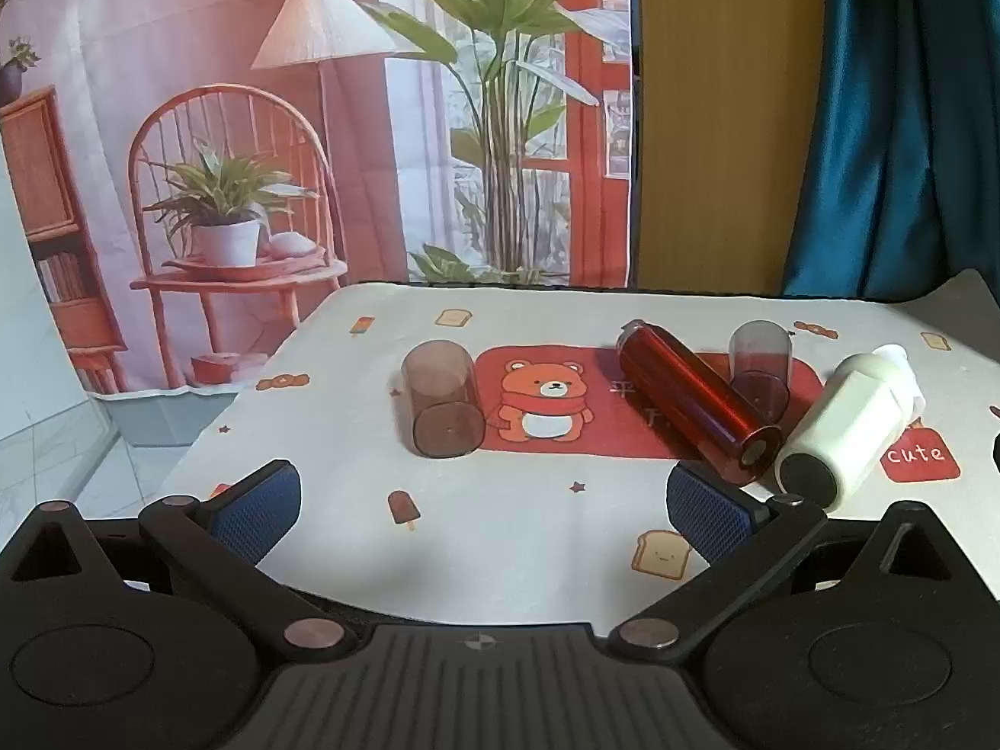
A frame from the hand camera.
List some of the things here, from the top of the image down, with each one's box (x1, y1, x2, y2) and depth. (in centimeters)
- red metallic thermos: [617, 320, 784, 485]; 45.5 cm
- transparent plastic cup: [729, 320, 792, 423]; 49.6 cm
- transparent plastic cup: [402, 340, 486, 458]; 46.7 cm
- white bottle: [774, 345, 925, 511]; 38.2 cm

